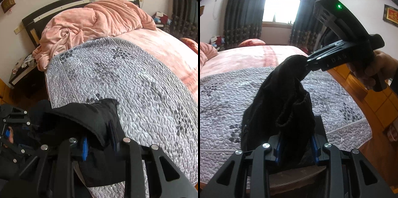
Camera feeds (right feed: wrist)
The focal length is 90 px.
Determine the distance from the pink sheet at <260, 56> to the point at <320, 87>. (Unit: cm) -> It comes to 77.3 cm.
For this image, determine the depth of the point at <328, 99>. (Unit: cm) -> Roughly 61.7 cm from the viewpoint.
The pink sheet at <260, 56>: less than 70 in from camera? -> yes
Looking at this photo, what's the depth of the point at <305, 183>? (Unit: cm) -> The depth is 26.5 cm.
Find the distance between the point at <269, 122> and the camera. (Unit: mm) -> Depth: 127 mm.
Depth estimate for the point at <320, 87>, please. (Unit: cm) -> 70.0 cm from the camera.
